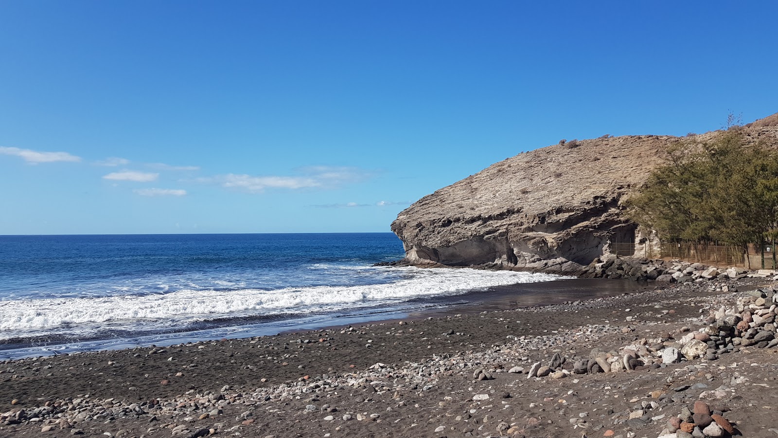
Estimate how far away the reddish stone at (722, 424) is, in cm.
442.2
